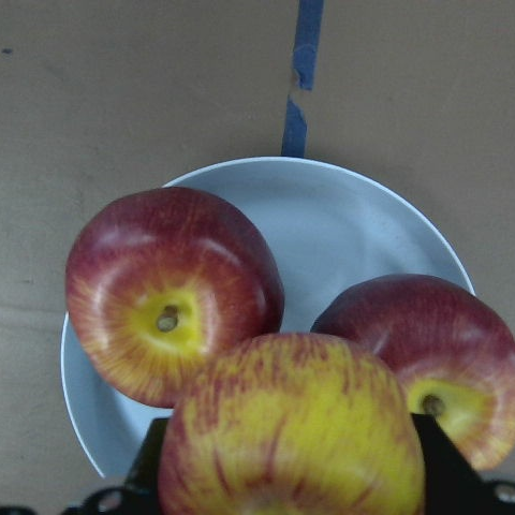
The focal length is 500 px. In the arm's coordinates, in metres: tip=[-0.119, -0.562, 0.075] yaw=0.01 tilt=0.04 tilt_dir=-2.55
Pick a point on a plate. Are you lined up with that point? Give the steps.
Plate: at (336, 230)
Going straight down, the gripper lands at: (285, 362)
Gap right in the image ≈ 0.023 m
Gap up in the image ≈ 0.063 m
Image right, in the arm's axes = (cos(yaw), sin(yaw)) = (cos(0.01), sin(0.01)) = (1.000, 0.010)
Image up, in the arm's axes = (-sin(yaw), cos(yaw)) = (-0.010, 1.000)
Move = gap right × image right + gap up × image up = 0.023 × (1.000, 0.010) + 0.063 × (-0.010, 1.000) = (0.022, 0.063) m
Goal = tip + move = (-0.119, -0.562) + (0.022, 0.063) = (-0.097, -0.499) m
Distance to move = √(0.022² + 0.063²) = 0.067 m
Lined up (within 0.02 m)? 0.067 ≥ 0.02, so no
